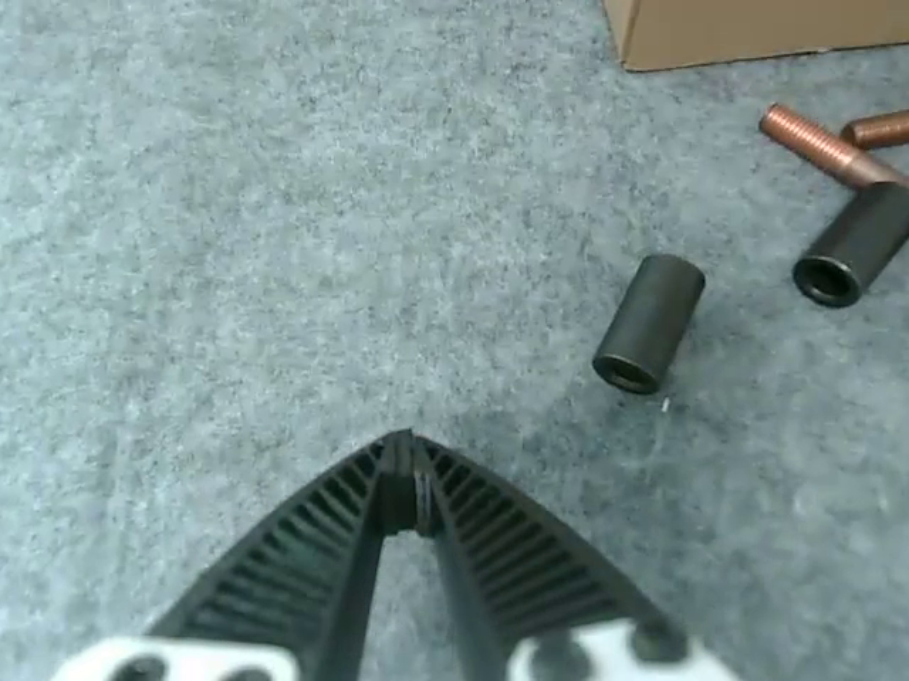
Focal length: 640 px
Query: Is the bare bolt at <824, 142> neither left of the centre nor in the exact middle of the photo?
Result: yes
Query: From the camera's perspective, is 'to the left of the bare bolt at <824, 142>' a wrong description of where the loose sleeve at <651, 324> is?
Result: no
Query: In normalised coordinates running from -1 at the left edge to +1 at the right edge, is the loose sleeve at <651, 324>'s horizontal coordinate positive or negative?
Result: positive
